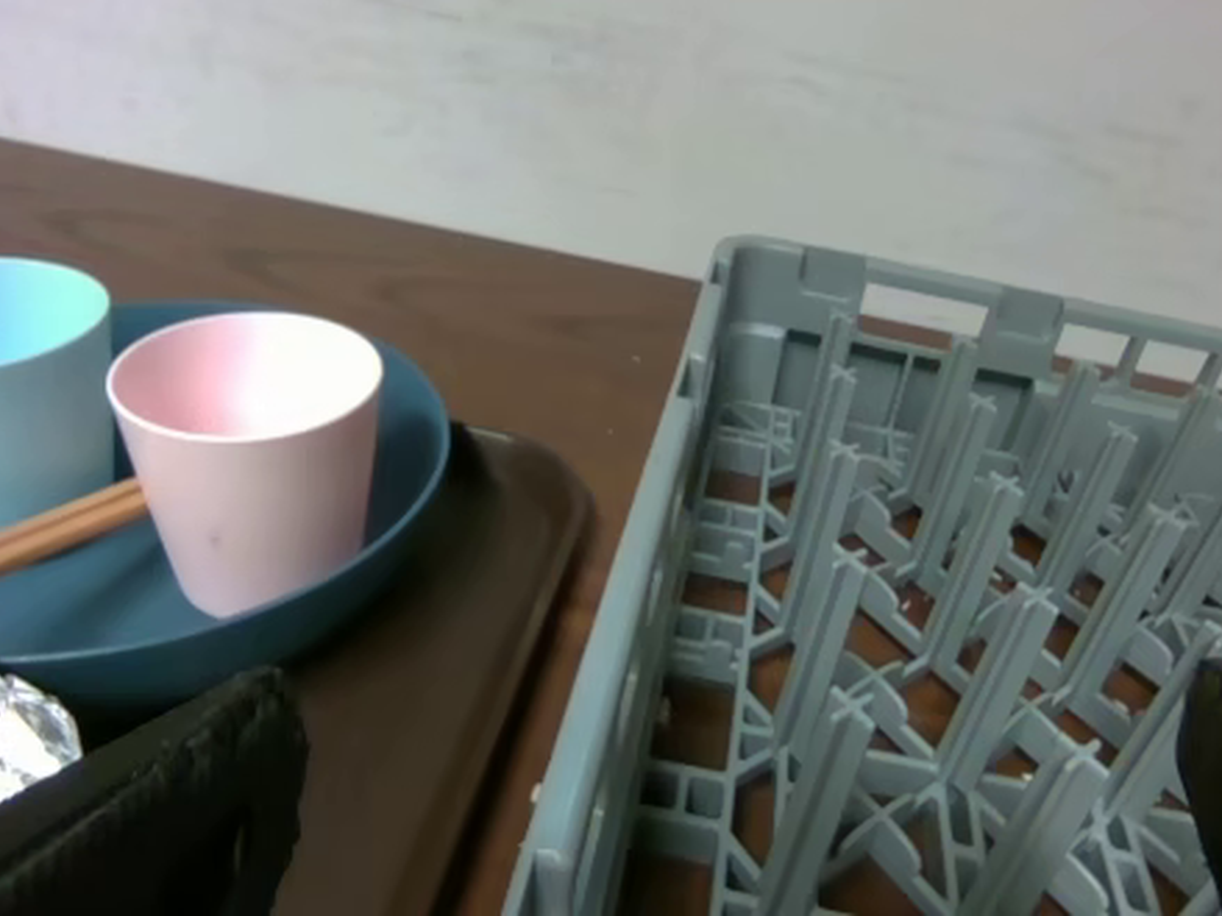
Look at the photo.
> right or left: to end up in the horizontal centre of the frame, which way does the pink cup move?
right
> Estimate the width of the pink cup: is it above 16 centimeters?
nope
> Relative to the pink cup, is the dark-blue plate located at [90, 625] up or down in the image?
down
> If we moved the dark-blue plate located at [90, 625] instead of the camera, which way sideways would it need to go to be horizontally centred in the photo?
right
